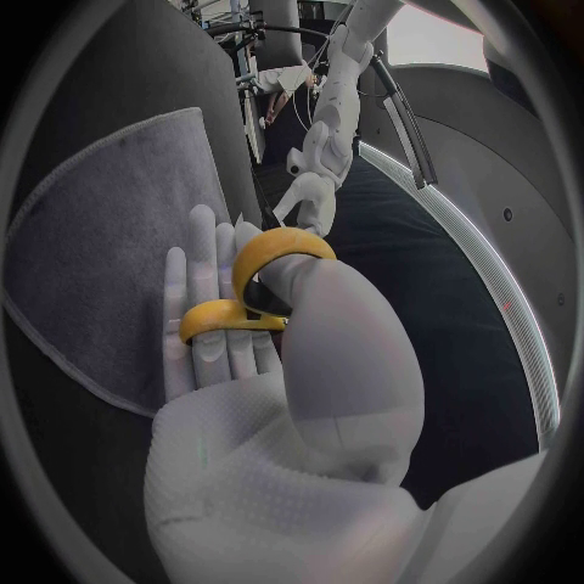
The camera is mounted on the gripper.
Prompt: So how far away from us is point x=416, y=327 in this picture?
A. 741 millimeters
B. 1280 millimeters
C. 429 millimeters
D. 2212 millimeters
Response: A

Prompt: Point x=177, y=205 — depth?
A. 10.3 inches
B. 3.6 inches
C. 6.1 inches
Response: C

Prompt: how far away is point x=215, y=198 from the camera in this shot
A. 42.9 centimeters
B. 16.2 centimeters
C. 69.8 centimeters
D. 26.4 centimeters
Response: D

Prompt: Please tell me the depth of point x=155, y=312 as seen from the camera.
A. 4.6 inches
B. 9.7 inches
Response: A

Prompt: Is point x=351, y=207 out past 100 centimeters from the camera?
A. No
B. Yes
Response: B

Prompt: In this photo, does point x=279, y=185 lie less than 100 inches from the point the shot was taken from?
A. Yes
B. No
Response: A

